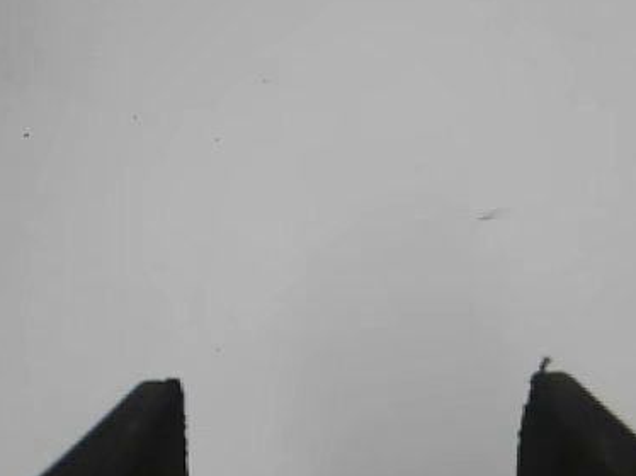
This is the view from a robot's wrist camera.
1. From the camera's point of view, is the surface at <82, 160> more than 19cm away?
yes
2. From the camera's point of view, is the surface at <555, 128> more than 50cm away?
no
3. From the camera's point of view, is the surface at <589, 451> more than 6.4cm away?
yes
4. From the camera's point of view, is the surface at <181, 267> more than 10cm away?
yes
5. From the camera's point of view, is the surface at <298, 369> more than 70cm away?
no
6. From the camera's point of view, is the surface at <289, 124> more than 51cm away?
no
